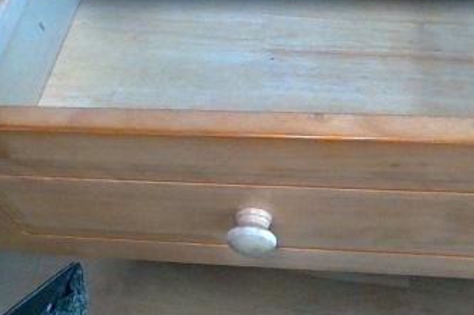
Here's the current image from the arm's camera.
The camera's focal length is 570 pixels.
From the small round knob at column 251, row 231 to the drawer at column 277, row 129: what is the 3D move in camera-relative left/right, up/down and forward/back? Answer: Right: 1.1 centimeters, up: 4.8 centimeters, back: 4.2 centimeters
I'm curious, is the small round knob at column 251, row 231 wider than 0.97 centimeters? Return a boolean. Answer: True
